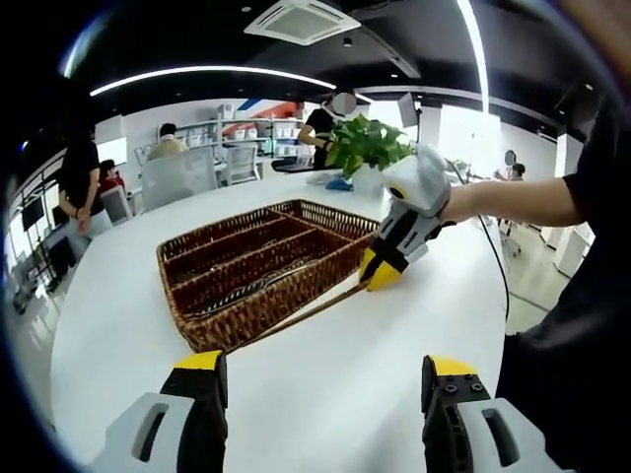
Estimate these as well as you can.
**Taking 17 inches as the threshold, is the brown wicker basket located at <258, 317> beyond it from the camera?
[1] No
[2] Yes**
[1] No

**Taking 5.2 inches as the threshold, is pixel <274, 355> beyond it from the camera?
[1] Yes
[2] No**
[1] Yes

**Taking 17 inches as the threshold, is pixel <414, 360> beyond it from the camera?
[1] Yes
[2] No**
[2] No

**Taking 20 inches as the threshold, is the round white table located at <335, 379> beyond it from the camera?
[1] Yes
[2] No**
[2] No

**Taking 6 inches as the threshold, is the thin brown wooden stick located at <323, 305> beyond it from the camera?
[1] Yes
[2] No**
[1] Yes

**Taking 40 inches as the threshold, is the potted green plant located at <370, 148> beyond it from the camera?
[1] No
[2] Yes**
[1] No

